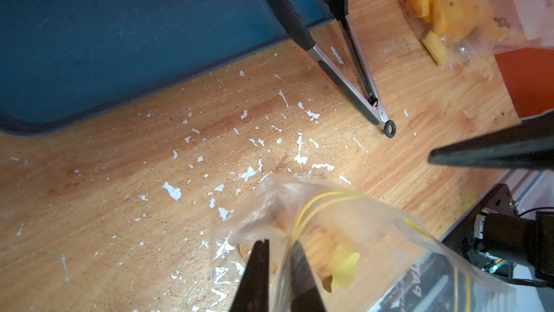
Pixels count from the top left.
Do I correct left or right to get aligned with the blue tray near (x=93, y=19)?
left
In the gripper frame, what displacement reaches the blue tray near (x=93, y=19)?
17.3 centimetres to the left; 7.7 centimetres up; 16.4 centimetres forward.
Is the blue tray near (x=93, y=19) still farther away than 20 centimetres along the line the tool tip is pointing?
No.
